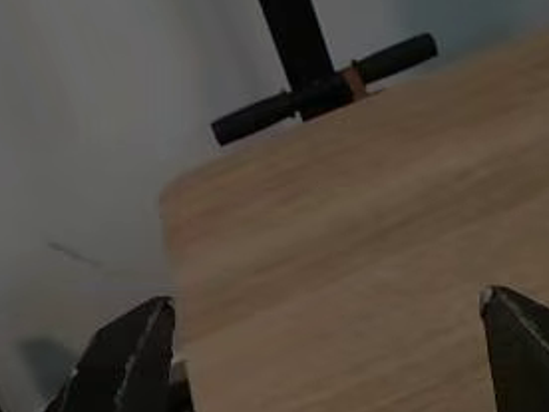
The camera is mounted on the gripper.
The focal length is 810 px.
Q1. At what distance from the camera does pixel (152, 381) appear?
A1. 9.8 cm

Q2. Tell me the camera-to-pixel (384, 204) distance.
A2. 42.2 cm

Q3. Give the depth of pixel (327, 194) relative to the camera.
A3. 44.8 cm

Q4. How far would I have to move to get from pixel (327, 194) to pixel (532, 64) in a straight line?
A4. 15.5 cm

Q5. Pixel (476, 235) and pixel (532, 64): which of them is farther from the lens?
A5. pixel (532, 64)

